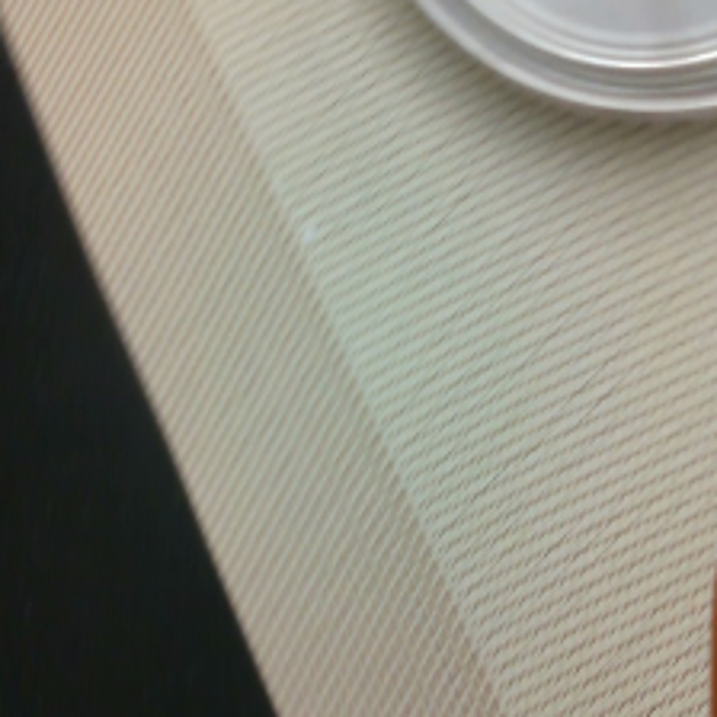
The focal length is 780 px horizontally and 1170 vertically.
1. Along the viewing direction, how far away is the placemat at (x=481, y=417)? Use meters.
0.182 m
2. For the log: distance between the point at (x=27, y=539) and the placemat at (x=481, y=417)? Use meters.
0.110 m
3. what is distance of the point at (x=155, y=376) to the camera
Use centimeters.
19.1 cm
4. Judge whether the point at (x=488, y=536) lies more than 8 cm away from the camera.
Yes
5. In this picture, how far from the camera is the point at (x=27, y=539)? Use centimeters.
19.0 cm
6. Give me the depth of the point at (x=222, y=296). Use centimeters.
19.1 cm
